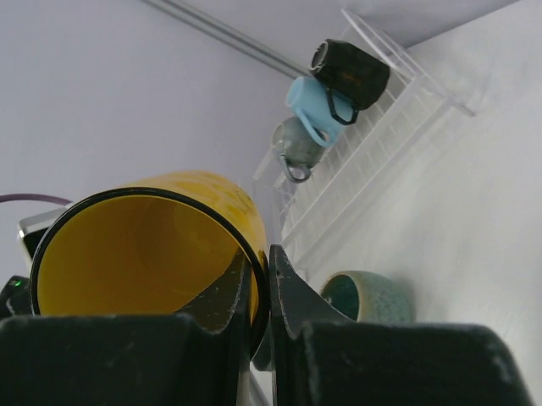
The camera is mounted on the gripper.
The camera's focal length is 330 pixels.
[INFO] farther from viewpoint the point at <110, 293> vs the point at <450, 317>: The point at <450, 317>
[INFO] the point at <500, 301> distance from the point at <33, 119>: 817 millimeters
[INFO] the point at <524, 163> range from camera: 342 millimeters
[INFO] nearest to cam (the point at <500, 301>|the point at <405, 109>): The point at <500, 301>
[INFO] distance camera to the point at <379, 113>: 585 millimeters
